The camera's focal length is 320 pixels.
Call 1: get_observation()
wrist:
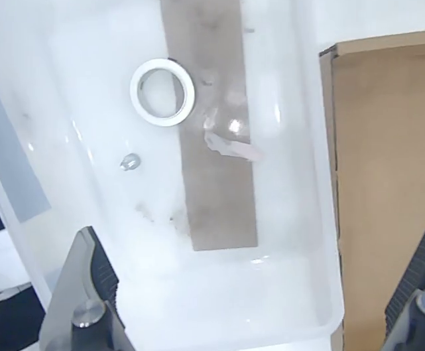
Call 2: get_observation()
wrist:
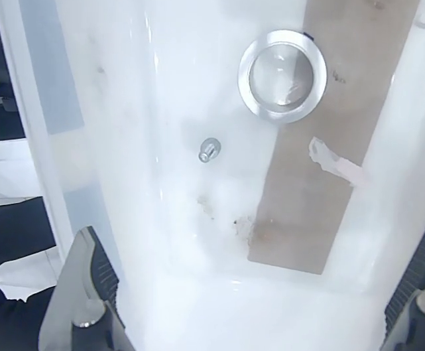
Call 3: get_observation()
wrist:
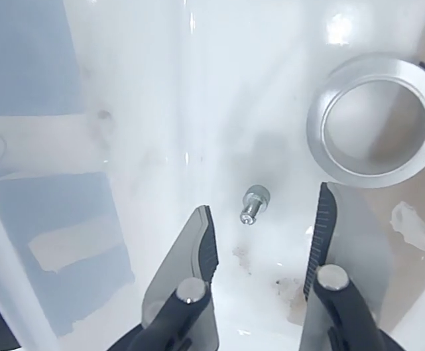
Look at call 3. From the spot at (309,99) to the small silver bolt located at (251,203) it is 5.3 centimeters.
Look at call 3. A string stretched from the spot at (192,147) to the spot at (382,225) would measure 10.0 centimeters.
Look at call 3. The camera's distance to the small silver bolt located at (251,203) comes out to 15.1 centimeters.
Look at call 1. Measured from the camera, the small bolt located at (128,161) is 28.0 centimeters away.
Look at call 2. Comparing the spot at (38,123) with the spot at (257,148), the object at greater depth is the spot at (257,148).
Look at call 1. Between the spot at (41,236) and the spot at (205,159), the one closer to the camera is the spot at (41,236).
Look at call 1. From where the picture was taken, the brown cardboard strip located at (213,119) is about 26.8 centimeters away.
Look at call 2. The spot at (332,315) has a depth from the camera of 26.0 centimeters.
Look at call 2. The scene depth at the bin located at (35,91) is 11.9 centimeters.
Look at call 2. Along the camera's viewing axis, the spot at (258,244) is 24.4 centimeters out.
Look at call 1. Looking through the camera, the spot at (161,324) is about 32.4 centimeters away.
